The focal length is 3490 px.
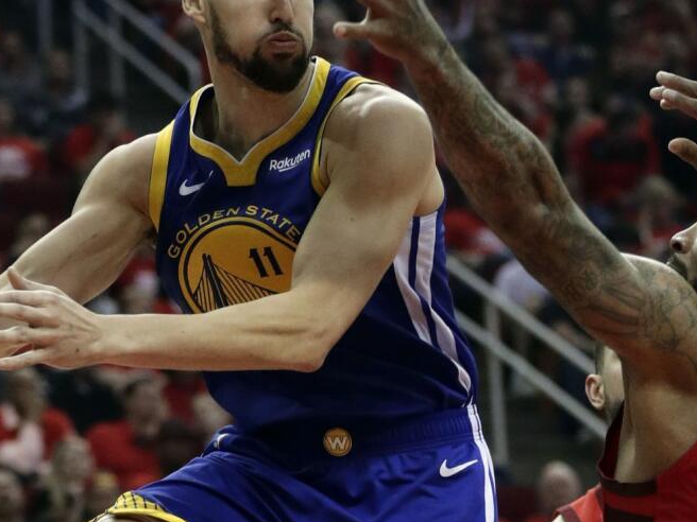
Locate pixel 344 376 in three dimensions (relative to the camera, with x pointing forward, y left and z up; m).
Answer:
(8.14, 0.01, -0.27)

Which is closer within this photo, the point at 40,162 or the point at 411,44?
the point at 411,44

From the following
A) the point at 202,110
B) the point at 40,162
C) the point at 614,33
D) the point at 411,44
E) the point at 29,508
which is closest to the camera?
the point at 411,44

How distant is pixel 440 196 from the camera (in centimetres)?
837

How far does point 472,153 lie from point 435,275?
2.10m

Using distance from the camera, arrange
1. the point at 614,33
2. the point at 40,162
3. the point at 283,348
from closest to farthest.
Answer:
the point at 283,348 < the point at 40,162 < the point at 614,33

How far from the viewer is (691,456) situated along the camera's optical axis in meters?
6.72

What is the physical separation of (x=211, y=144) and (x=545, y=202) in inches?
82.5

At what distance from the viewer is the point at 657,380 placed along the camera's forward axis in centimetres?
674

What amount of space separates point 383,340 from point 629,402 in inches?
53.4

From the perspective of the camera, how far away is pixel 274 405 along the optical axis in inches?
323

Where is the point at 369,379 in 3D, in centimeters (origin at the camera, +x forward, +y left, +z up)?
(817, -5, -28)

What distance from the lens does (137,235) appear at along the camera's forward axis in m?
8.80

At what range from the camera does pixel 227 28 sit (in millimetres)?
8276

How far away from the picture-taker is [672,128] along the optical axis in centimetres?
2471

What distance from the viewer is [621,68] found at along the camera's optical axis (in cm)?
2826

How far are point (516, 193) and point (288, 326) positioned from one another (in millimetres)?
1069

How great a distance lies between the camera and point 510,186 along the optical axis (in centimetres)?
636

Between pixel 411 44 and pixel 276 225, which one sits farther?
pixel 276 225

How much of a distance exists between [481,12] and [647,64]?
1.78 meters

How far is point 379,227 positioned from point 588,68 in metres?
22.1

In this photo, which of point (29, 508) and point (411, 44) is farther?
point (29, 508)

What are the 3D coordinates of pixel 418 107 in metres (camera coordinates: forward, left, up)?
(8.07, -0.16, 0.36)
